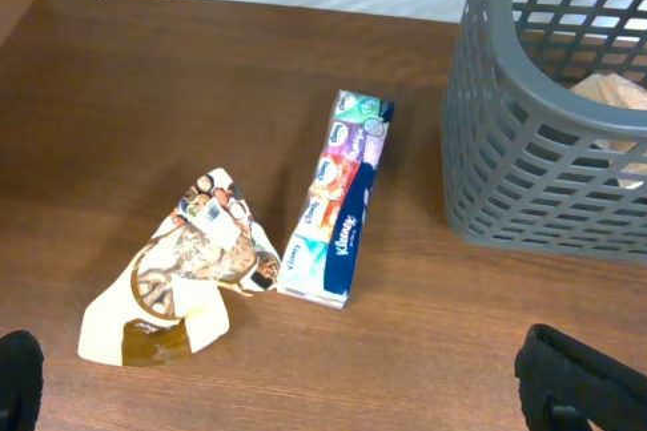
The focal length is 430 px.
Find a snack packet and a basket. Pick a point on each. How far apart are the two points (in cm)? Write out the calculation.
Snack packet: pixel (155, 318), depth ≈ 42.5 cm
Basket: pixel (571, 213), depth ≈ 38.3 cm
Gap in the image plane ≈ 39.9 cm
Depth gap = 42.5 - 38.3 = 4.2 cm
Straight-line distance = √(gap in the image plane² + depth gap²) = √(39.9² + 4.2²) = 40.1 cm
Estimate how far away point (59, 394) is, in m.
0.430
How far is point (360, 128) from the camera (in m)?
0.519
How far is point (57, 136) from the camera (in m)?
0.590
